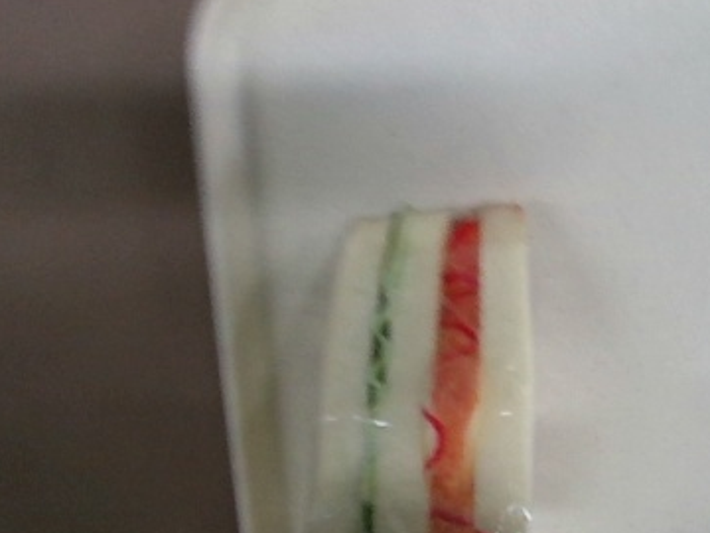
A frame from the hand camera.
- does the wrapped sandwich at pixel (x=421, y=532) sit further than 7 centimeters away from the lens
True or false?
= true
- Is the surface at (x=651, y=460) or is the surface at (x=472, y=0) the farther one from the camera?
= surface at (x=651, y=460)
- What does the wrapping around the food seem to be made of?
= Clear plastic film
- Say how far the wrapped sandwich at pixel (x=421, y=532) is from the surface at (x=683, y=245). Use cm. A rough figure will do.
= 11
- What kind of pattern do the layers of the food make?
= Stripes of pale, green and red-orange
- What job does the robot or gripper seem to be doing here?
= It seems to be handling packaged food in or around a white tray, perhaps picking it up or placing it.
